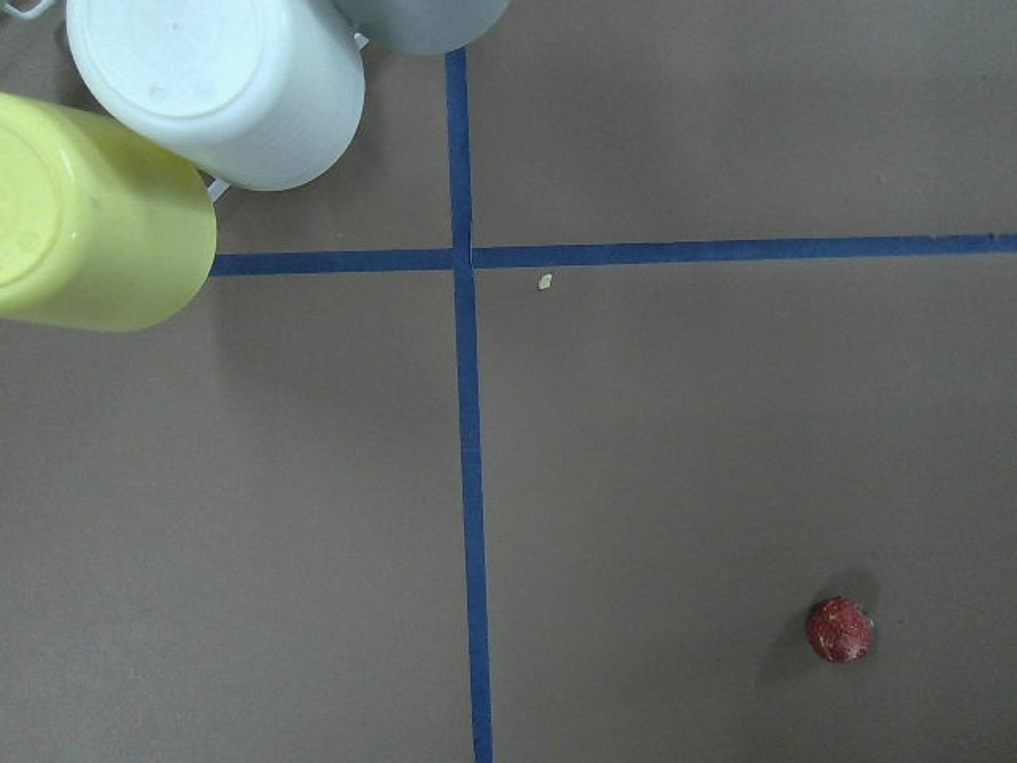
**In the real world, how wide is the red strawberry? Answer in a sentence.**
The red strawberry is approximately 3.0 cm in width.

**Please tell me the depth of the white cup seen at x=248, y=86 as seen from the camera. Answer in a sentence.**
From the look of it, the white cup seen at x=248, y=86 is 19.0 cm from the camera.

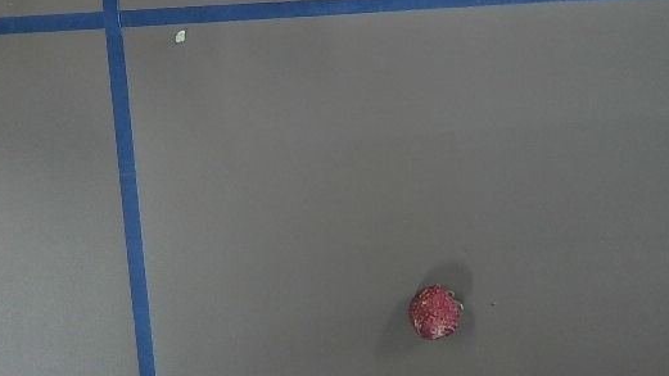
**Please tell me the depth of the red strawberry as seen from the camera. Answer in a sentence.**
From the look of it, the red strawberry is 35.4 cm from the camera.

